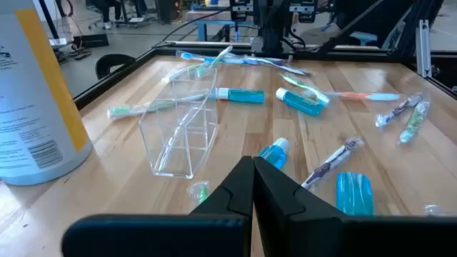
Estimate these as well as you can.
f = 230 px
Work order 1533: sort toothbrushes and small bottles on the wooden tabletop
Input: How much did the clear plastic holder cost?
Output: The photo can't tell us that.
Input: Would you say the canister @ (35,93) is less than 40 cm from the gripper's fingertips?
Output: Yes
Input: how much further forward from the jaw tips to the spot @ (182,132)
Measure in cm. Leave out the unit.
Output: 26.1
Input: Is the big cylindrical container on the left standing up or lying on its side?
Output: It is standing upright.
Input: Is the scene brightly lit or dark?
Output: Brightly lit
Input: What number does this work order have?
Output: 1533
